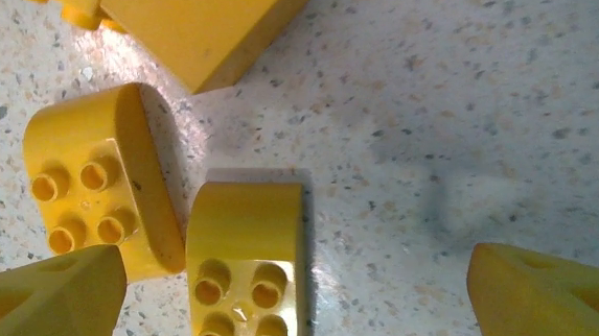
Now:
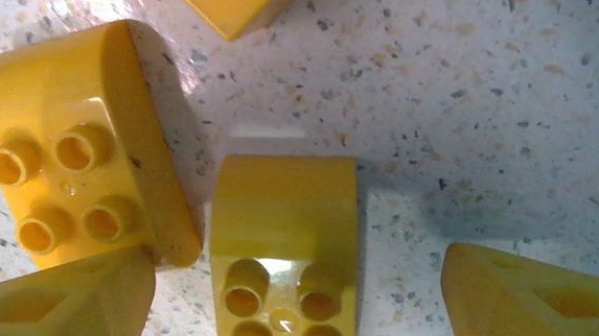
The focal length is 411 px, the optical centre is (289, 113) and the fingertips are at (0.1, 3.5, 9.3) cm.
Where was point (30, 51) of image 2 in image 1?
[65, 105]
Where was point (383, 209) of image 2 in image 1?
[327, 226]
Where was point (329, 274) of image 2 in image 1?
[275, 272]
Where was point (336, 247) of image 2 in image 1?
[281, 250]
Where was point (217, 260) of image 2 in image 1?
[191, 260]
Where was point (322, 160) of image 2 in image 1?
[276, 185]
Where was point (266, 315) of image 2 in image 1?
[227, 306]
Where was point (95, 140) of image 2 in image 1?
[108, 168]
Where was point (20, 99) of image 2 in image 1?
[56, 139]
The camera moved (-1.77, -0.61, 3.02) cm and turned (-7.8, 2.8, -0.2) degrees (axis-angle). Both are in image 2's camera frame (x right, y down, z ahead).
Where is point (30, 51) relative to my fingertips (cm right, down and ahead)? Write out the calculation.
In image 1: (65, 105)
Lens distortion: small
With the camera's turn undone = (65, 105) rotated by (7.8, -2.8, 0.2) degrees = (35, 47)
Shift in x = 35 - 30 = 5 px, too small to triangulate
Depth ≈ 9.2 cm
Right of the camera = (x - centre x) * depth / focal length = (30 - 289) * 9.2 / 411 = -5.8 cm
Down from the camera = (y - centre y) * depth / focal length = (51 - 113) * 9.2 / 411 = -1.4 cm
Offset = (right, down, depth) - fingertips = (-5.8, -1.4, 9.2) - (0.1, 3.5, 9.3) = (-5.9, -4.9, -0.1) cm
Would closing now pinch that exact spot? no
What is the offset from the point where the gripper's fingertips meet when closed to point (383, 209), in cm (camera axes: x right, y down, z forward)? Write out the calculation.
In image 1: (327, 226)
Lens distortion: small
With the camera's turn undone = (327, 226) rotated by (7.8, -2.8, 0.2) degrees = (306, 167)
Shift in x = 306 - 383 = -77 px
Pixels from centre = 306 - 289 = 17 px
Depth = (focal length * move right - pixels from centre * move ahead) / shift = (411 * (-1.77) - 17 * 3.02) / (-77) = (-727.47 - 51.34) / (-77) = -778.81 / (-77) = 10.1 cm
Right of the camera = (x - centre x) * depth / focal length = (383 - 289) * 10.1 / 411 = 2.3 cm
Down from the camera = (y - centre y) * depth / focal length = (209 - 113) * 10.1 / 411 = 2.4 cm
Offset = (right, down, depth) - fingertips = (2.3, 2.4, 10.1) - (0.1, 3.5, 9.3) = (2.2, -1.1, 0.8) cm
Would closing now pinch that exact spot? maybe
